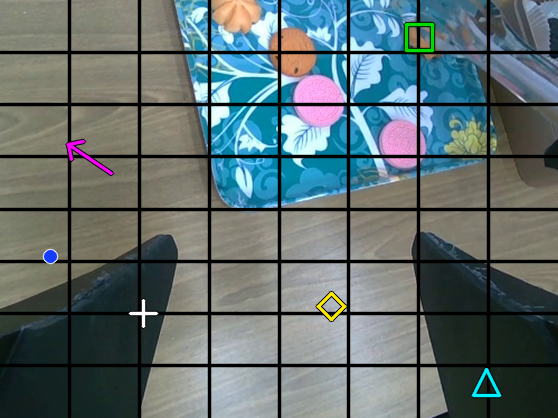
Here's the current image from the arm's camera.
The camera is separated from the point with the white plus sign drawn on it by 12.2 centimeters.
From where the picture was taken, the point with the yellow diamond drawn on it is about 34.8 centimeters away.
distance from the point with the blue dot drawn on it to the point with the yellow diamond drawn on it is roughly 20.7 centimeters
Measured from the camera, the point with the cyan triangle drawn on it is 9.2 centimeters away.
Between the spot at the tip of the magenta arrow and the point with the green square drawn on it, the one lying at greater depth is the point with the green square drawn on it.
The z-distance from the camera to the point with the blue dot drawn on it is 30.4 centimeters.
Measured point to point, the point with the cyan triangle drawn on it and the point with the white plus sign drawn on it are 8.7 centimeters apart.
